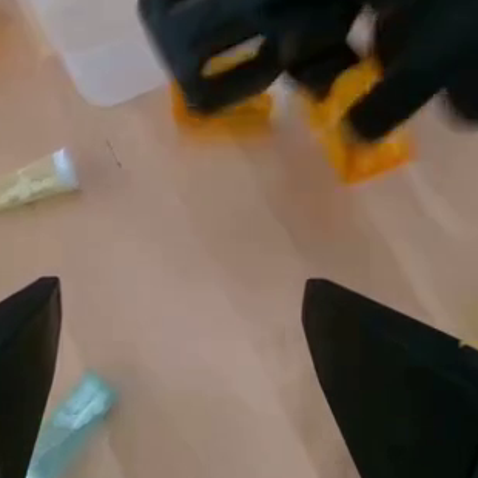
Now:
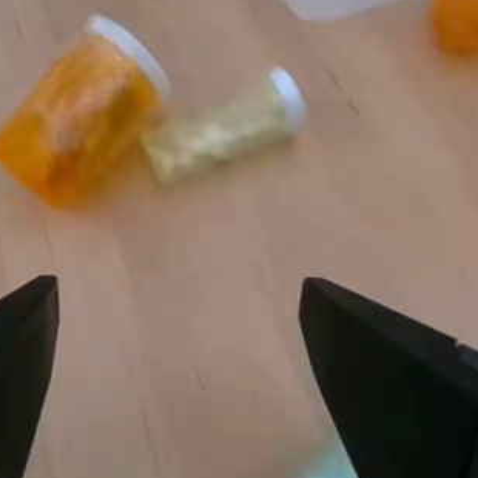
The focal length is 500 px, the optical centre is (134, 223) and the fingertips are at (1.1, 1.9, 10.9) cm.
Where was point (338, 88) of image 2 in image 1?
[111, 151]
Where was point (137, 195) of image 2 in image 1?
out of view
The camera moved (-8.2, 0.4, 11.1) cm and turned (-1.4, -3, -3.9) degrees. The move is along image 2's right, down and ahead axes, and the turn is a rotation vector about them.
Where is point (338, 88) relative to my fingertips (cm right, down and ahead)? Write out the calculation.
Same point in image 1: (111, 151)
Lens distortion: small
Corrected for the turn = (111, 151) rotated by (1.4, 3, 3.9) degrees = (143, 138)
Shift in x = 143 - 338 = -195 px
Pixels from centre = 143 - 134 = 9 px
Depth = (focal length * move right - pixels from centre * move ahead) / shift = (500 * (-8.2) - 9 * 11.1) / (-195) = (-4100 - 99.9) / (-195) = -4199.9 / (-195) = 21.5 cm
Right of the camera = (x - centre x) * depth / focal length = (338 - 134) * 21.5 / 500 = 8.8 cm
Down from the camera = (y - centre y) * depth / focal length = (88 - 223) * 21.5 / 500 = -5.8 cm
From the fingertips = (right, down, depth) - fingertips = (8.8, -5.8, 21.5) - (1.1, 1.9, 10.9) = (7.7, -7.7, 10.6) cm
Is that point where the fingertips would close? no
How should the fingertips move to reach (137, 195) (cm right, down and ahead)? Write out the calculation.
Same point in image 1: out of view, so can't triangulate
Depth: about 20.6 cm
Right of the camera = (x - centre x) * depth / focal length = (137 - 134) * 20.6 / 500 = 0.1 cm
Down from the camera = (y - centre y) * depth / focal length = (195 - 223) * 20.6 / 500 = -1.2 cm
From the fingertips = (right, down, depth) - fingertips = (0.1, -1.2, 20.6) - (1.1, 1.9, 10.9) = (-1.0, -3.1, 9.7) cm
Is that point where the fingertips would close? no
